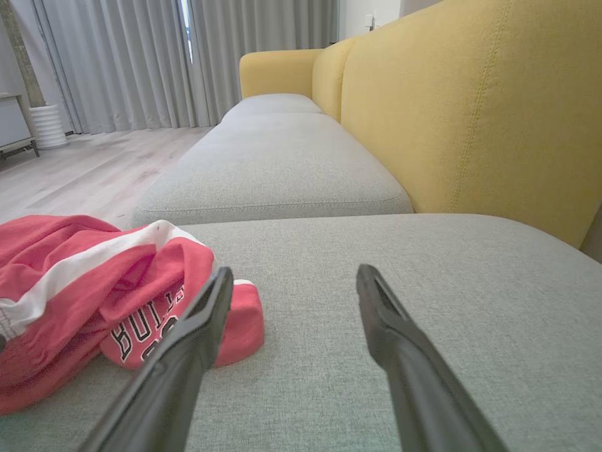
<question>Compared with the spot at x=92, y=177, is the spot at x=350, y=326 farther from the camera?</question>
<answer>no</answer>
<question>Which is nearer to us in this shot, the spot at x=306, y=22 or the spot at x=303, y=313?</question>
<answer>the spot at x=303, y=313</answer>
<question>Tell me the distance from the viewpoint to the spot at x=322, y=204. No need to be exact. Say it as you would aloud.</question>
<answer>fifty-seven centimetres</answer>
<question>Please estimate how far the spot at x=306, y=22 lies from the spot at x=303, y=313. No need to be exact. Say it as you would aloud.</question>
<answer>three hundred sixty-one centimetres</answer>
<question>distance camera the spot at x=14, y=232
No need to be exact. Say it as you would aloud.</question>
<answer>twenty-two centimetres</answer>
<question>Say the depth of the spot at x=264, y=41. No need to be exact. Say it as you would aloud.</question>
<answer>three hundred twenty-three centimetres</answer>
